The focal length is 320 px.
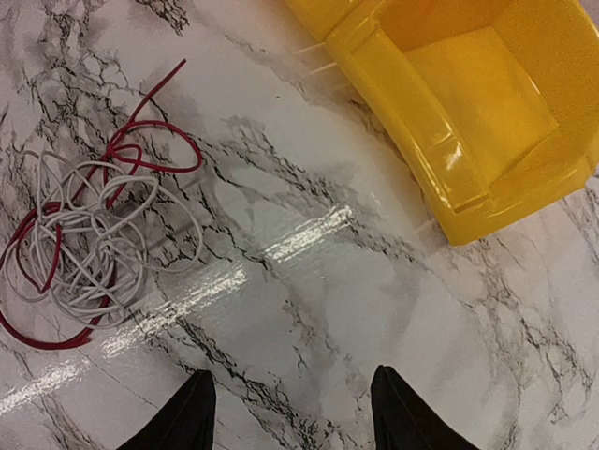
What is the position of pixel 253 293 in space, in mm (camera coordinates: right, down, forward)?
(-18, 34, 151)

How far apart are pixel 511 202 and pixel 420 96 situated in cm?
6.0

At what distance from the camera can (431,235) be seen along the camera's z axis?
0.164 m

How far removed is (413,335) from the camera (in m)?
0.155

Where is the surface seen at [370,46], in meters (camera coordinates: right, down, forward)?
(0.036, -0.081, 0.131)

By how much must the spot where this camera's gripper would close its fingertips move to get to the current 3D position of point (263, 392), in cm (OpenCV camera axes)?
(-1.5, 3.1, 5.0)

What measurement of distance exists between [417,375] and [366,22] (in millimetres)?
179

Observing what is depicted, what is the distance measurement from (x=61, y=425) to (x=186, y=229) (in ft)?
0.465

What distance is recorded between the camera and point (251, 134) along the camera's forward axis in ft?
0.535

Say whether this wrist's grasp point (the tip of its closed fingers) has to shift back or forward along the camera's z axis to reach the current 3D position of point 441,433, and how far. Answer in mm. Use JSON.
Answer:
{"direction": "back", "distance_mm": 38}

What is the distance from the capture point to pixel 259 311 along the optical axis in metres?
0.150

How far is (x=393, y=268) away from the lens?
0.159 meters

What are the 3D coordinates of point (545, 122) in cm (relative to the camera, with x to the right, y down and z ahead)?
(19.3, -7.6, 18.5)

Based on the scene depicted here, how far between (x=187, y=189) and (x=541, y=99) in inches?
10.33

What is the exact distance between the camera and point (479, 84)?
7.13 inches

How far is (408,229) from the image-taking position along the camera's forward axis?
0.535 feet

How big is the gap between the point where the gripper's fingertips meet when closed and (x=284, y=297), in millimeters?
61

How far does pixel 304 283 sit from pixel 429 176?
7.7cm

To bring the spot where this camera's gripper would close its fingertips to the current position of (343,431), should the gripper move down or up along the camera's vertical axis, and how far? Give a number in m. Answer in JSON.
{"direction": "down", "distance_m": 0.057}

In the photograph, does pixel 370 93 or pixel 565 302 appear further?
pixel 565 302

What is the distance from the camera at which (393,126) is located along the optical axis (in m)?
0.137

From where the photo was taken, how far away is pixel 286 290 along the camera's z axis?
15.3cm

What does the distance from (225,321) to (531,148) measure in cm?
22.1

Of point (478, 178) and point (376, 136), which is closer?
point (478, 178)
